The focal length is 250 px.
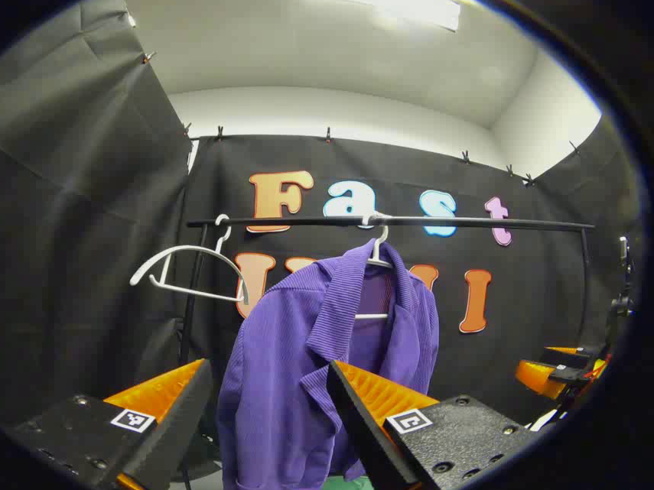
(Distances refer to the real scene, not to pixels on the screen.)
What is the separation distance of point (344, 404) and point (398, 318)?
259mm

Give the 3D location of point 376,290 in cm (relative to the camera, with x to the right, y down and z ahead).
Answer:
(8.3, 8.2, 38.9)

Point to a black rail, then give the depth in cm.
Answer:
(473, 222), 35.7 cm

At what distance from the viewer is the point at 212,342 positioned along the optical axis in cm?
80.8

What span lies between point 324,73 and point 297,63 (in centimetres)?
33.5

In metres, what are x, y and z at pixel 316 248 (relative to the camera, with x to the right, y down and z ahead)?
(-0.039, 0.013, 0.910)

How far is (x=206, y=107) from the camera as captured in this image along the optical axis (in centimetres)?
220.5

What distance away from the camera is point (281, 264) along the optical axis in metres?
0.880

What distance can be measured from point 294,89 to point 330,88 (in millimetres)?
473

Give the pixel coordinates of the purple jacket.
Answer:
(313, 366)

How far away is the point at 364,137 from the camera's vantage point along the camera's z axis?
115.9cm

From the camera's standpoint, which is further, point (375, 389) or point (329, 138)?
point (329, 138)

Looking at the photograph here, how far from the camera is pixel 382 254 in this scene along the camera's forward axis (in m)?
0.400

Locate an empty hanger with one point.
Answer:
(187, 270)

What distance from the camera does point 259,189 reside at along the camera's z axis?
999 millimetres

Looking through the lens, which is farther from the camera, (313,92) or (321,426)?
(313,92)

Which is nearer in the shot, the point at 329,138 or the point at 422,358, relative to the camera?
the point at 422,358

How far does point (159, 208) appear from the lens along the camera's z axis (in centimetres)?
72.9

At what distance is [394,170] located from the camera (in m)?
1.058

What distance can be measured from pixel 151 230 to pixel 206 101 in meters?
2.604

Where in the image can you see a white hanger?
(375, 255)
